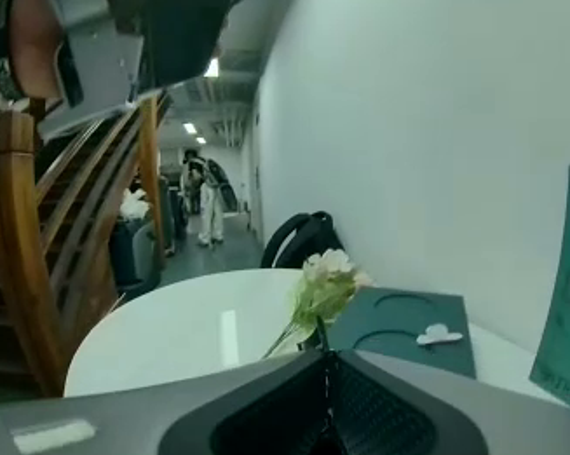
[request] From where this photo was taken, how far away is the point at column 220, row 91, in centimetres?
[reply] 357.7
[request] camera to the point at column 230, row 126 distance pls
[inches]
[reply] 153.0
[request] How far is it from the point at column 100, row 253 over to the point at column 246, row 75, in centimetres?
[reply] 249.3
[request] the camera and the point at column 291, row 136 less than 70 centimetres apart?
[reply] No
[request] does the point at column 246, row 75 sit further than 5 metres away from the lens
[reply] No
